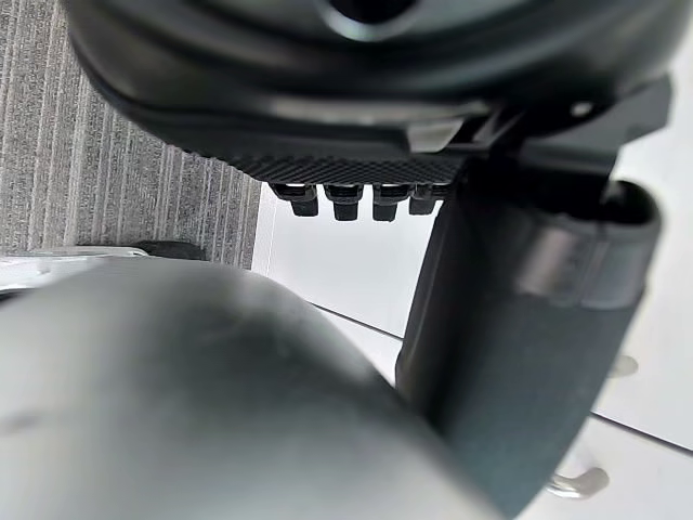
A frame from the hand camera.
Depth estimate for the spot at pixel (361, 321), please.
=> The camera is 35cm from the spot at pixel (361, 321).
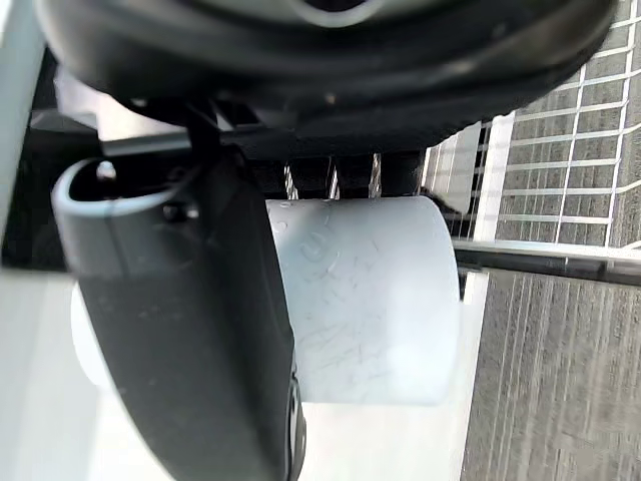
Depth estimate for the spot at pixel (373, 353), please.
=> The camera is 8cm from the spot at pixel (373, 353).
